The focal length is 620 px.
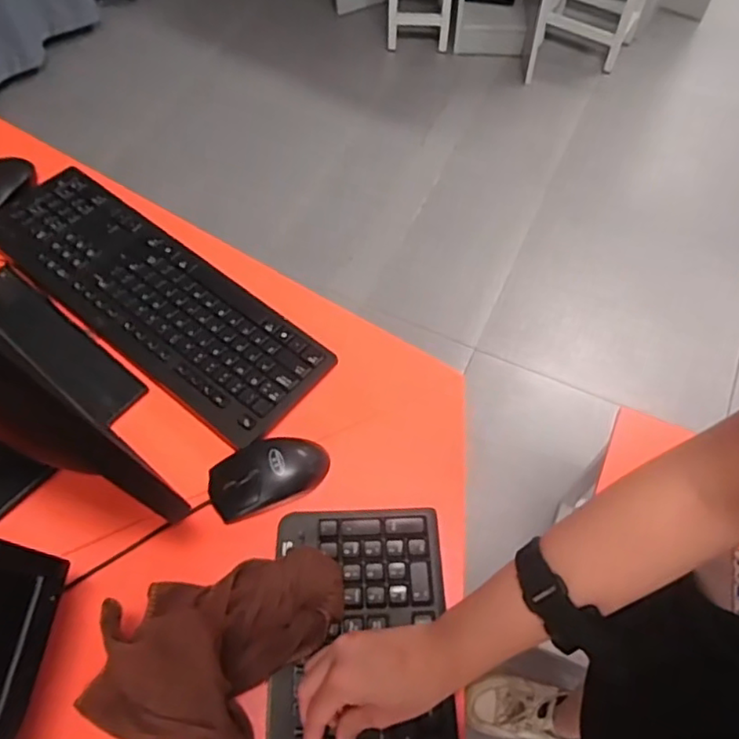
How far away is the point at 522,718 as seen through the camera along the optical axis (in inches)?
42.98

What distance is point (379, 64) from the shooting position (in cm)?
233.9

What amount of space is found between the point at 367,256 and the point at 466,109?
75.6 centimetres

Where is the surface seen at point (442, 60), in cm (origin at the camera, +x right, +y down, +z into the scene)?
(27.2, -115.7, 232.6)

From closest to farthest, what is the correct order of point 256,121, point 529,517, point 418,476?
point 418,476 → point 529,517 → point 256,121

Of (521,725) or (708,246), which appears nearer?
(521,725)

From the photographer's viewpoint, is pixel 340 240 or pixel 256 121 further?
pixel 256 121

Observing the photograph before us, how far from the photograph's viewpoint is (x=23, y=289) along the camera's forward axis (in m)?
0.69

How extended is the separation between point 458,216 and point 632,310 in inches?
22.55

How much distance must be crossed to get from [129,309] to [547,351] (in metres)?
1.19

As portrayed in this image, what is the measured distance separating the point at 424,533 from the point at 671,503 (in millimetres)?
245

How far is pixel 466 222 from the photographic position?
6.031ft

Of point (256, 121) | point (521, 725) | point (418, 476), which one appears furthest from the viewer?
point (256, 121)

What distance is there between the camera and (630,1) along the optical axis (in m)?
2.22

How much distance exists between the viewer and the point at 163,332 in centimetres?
64.7

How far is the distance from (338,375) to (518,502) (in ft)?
2.98

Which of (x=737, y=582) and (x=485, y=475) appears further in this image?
(x=485, y=475)

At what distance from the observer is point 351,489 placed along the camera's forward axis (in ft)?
1.88

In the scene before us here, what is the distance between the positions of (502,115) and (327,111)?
1.969ft

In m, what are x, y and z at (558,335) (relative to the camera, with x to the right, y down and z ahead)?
(0.503, -0.091, 1.634)

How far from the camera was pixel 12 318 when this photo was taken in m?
0.68

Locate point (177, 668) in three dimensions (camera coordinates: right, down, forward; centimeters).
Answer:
(-13.6, 21.3, 43.8)

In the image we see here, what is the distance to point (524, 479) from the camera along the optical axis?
142.2cm
